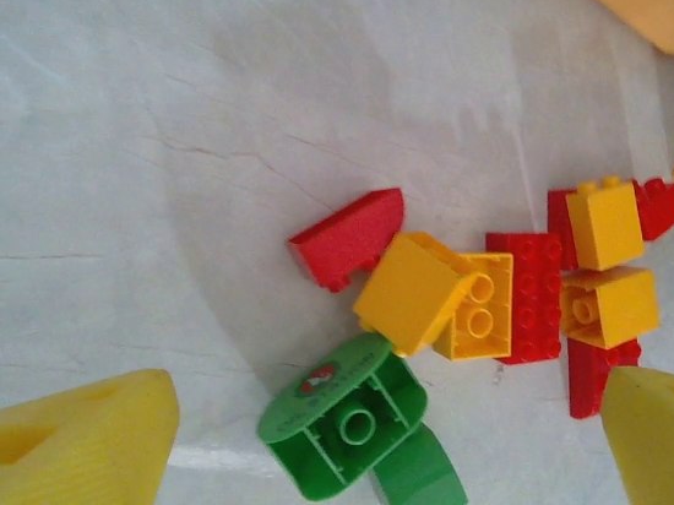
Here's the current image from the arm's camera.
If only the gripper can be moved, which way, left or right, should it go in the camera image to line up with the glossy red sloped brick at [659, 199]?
right

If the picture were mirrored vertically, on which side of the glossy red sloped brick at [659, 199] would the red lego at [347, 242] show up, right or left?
left

